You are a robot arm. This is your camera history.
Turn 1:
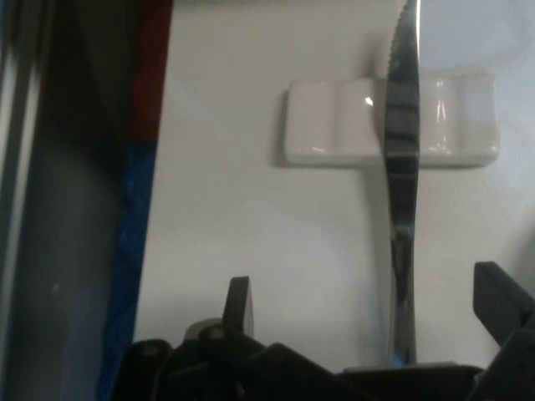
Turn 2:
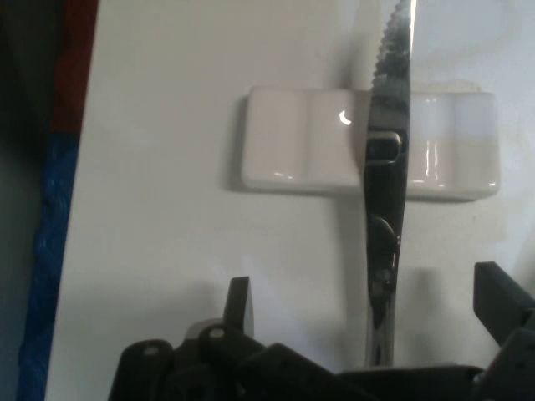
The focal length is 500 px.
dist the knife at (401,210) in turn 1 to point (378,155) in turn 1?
0.031 meters
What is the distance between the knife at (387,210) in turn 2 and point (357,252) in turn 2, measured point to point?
0.031 meters
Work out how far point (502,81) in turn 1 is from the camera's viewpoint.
0.271 meters
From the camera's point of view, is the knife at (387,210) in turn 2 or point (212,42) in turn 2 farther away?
point (212,42) in turn 2
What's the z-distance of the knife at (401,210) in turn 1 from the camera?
0.259 meters
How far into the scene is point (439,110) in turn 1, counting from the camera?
0.258 meters
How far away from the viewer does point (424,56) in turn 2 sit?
0.238 meters
